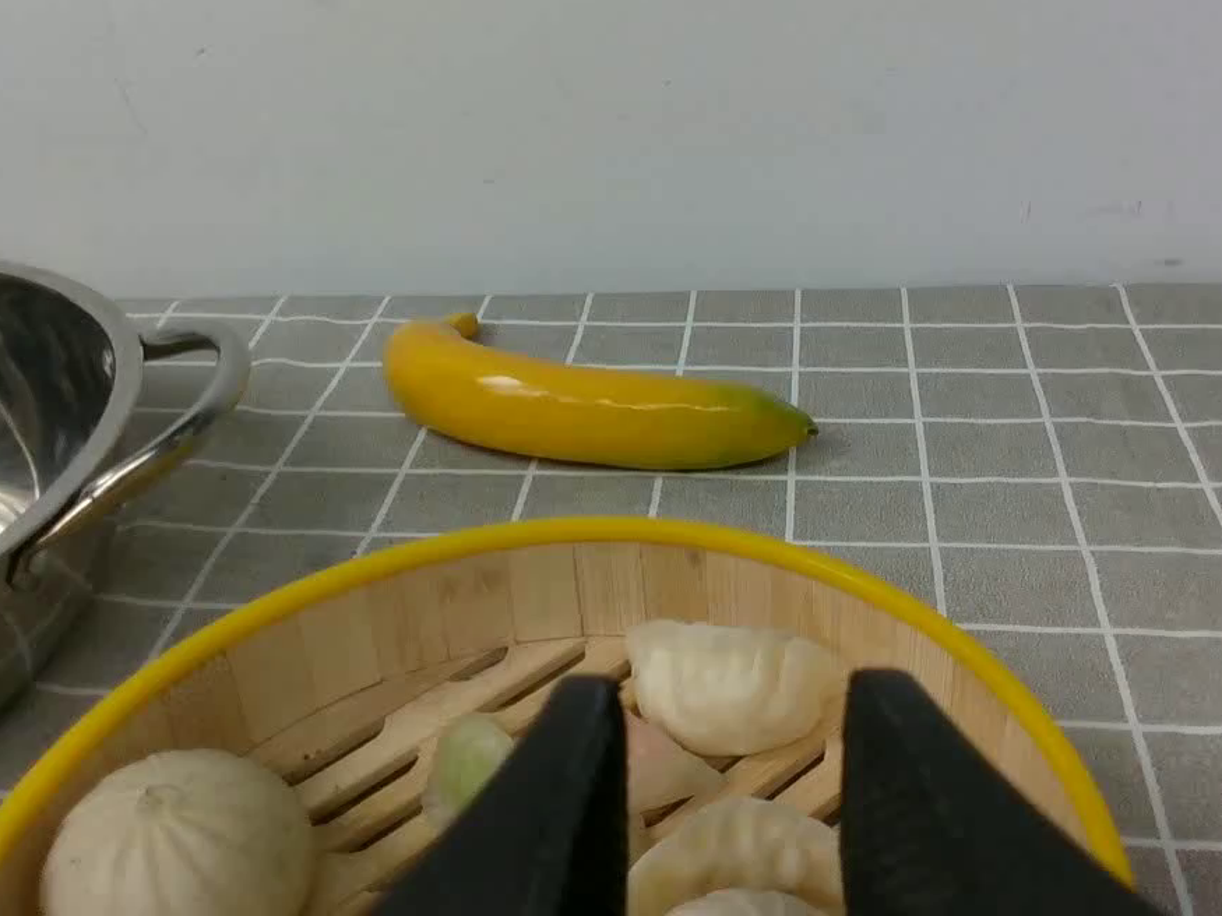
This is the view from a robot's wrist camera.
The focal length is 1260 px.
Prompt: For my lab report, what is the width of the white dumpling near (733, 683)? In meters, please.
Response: 0.032 m

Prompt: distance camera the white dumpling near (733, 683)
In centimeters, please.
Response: 30.2 cm

